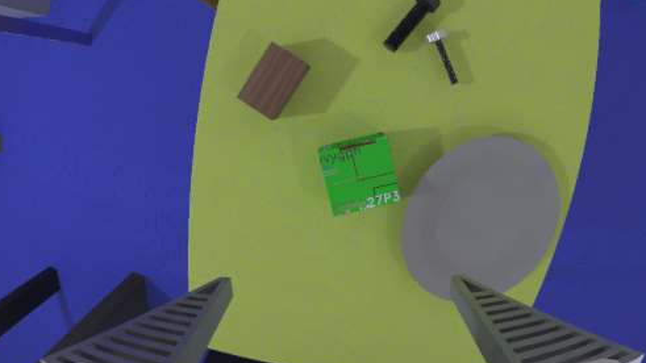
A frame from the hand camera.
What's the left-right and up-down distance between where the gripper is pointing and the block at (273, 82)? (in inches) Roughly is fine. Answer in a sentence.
Pointing the fingers straight at the block at (273, 82) calls for a shift of 3 in left and 4 in up.
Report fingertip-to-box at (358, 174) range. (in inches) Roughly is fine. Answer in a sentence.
The straight-line distance between the gripper tips and the box at (358, 174) is 11 in.
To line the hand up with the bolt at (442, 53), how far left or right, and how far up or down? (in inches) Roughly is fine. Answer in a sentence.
For the TCP to aim directly at the bolt at (442, 53), the required in-plane correction is 5 in right and 5 in up.
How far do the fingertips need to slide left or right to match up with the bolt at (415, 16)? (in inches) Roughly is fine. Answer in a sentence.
The lateral shift required before the jaws line up with the bolt at (415, 16) is 4 in right.
